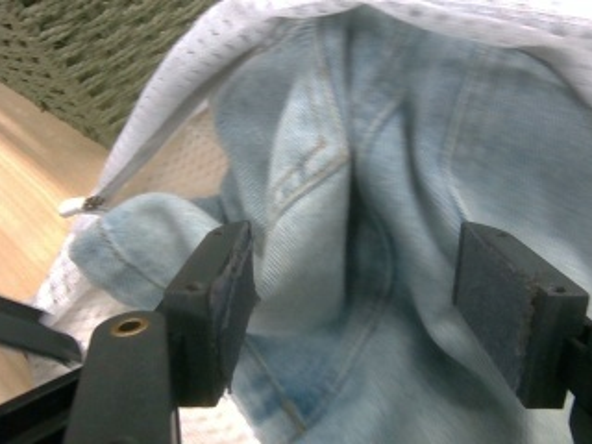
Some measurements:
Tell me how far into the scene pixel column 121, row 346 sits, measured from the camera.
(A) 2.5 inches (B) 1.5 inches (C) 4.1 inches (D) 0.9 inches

(A) 2.5 inches

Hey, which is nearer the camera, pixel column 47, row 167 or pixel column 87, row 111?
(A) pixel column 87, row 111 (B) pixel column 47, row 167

(A) pixel column 87, row 111

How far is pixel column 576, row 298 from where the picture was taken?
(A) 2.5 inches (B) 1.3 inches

(A) 2.5 inches

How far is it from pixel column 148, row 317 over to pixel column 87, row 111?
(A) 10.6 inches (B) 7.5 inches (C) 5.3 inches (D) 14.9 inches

(B) 7.5 inches

